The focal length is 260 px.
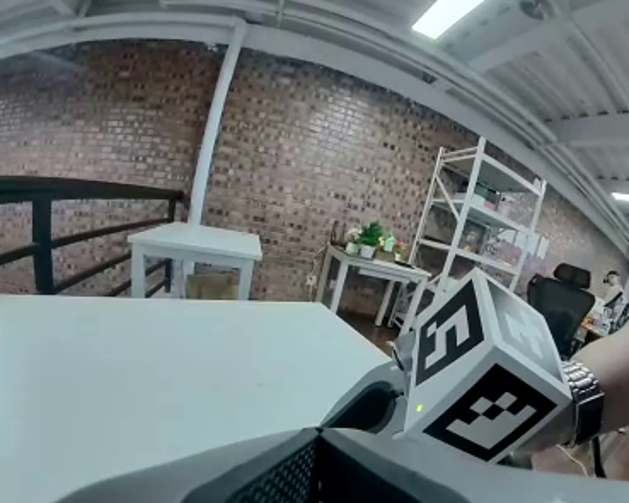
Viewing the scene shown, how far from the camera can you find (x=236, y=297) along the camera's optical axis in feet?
6.676

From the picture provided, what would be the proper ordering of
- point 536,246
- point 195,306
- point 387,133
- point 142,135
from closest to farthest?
1. point 195,306
2. point 142,135
3. point 387,133
4. point 536,246

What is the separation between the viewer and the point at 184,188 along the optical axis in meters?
2.236

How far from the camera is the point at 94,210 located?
2082 millimetres

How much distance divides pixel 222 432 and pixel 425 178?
288.1cm

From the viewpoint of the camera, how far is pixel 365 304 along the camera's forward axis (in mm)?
2755

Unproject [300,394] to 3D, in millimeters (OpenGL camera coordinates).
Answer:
(-18, -178, -288)

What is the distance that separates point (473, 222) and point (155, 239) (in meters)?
3.072

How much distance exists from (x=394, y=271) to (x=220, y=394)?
6.339 ft

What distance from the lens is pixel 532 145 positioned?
2692 mm

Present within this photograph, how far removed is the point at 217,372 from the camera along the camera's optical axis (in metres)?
0.298

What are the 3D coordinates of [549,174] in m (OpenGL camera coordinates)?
(3.243, 1.246, -2.880)

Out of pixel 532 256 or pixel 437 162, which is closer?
pixel 437 162

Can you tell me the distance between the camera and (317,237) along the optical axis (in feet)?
8.286

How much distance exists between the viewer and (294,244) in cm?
249.7

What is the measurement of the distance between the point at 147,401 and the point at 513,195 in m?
3.913

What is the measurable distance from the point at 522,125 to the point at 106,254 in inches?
175.98

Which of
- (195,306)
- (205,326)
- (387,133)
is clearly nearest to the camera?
(205,326)

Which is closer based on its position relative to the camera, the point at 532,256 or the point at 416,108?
the point at 416,108

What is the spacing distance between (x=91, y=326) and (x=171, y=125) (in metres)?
2.387

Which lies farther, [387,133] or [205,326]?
[387,133]

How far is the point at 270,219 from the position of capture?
7.940 ft

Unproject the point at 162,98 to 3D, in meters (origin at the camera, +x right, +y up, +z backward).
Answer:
(-1.342, 1.429, -2.068)
